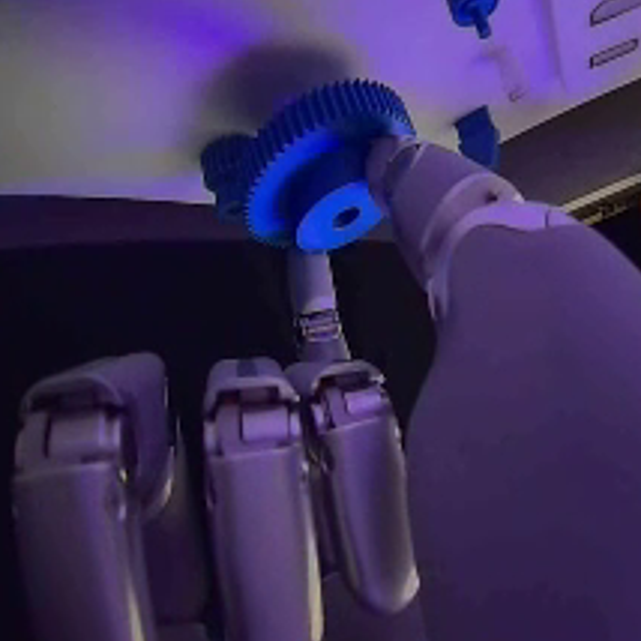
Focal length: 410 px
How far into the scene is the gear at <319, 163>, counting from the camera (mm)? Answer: About 121 millimetres.
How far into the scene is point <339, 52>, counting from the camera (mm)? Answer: About 124 millimetres.
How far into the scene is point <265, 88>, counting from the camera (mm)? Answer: About 132 millimetres.
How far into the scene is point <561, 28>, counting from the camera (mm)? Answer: About 113 millimetres.
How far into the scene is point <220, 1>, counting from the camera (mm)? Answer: About 92 millimetres.
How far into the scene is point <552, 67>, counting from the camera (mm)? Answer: About 152 millimetres.
